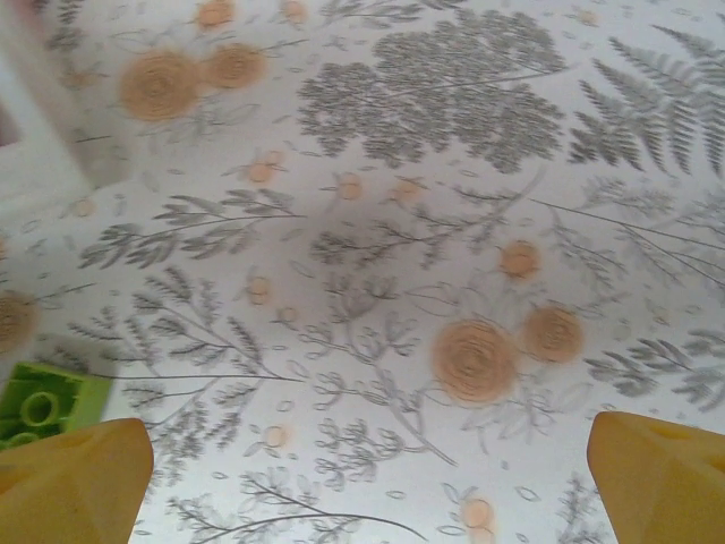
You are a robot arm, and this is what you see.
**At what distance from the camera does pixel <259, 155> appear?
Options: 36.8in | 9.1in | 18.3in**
9.1in

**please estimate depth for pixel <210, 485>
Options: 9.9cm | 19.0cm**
19.0cm

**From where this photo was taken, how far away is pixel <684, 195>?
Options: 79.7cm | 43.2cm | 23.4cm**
23.4cm

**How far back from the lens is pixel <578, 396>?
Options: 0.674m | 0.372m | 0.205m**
0.205m

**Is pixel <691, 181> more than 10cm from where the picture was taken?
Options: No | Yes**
Yes

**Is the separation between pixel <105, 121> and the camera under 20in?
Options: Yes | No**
Yes

